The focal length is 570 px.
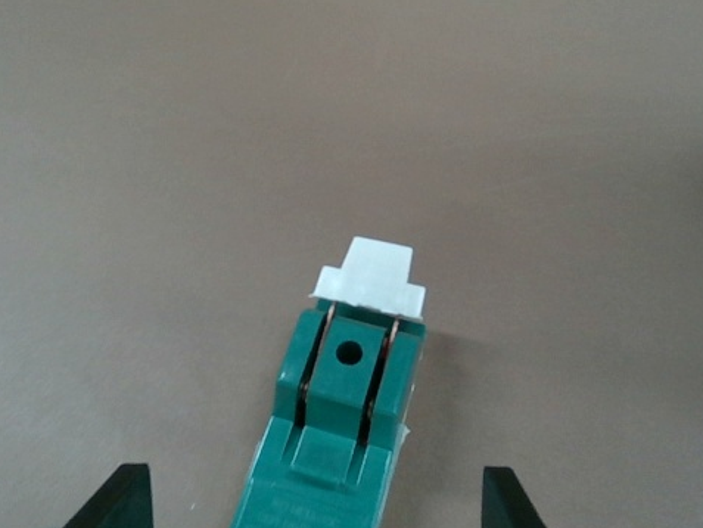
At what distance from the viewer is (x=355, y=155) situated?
29.7 cm

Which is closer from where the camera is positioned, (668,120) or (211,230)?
(211,230)

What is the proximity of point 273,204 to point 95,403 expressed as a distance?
120 mm

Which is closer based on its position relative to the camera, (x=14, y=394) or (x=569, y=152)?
(x=14, y=394)

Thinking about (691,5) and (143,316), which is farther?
(691,5)

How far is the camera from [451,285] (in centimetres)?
25.5

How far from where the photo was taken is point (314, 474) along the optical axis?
0.182m

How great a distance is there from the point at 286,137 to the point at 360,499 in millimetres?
192

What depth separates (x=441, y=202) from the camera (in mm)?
280

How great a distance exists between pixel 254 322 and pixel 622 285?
16.4 centimetres

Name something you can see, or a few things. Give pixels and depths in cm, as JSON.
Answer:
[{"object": "load switch", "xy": [326, 500], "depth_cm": 17.9}, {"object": "white lever", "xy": [370, 276], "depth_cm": 20.2}]

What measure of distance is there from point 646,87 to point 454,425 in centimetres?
22.8

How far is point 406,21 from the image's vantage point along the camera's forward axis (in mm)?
355

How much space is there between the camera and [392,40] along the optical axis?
1.133 feet

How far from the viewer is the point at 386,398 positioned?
180mm

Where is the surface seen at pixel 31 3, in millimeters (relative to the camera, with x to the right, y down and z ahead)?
(-205, -167, 370)

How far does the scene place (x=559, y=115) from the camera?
31.0 centimetres

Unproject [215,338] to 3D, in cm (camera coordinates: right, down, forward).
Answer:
(-5.8, 3.2, 24.3)
